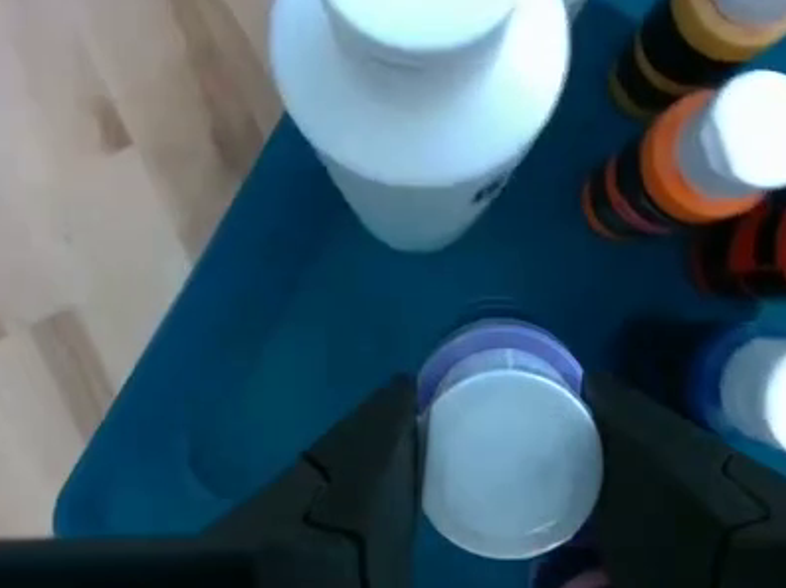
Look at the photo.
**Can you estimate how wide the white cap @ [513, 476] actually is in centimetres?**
2.4 cm

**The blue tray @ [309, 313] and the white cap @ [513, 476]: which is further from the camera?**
the blue tray

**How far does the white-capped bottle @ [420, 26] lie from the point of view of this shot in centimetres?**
7.9 cm

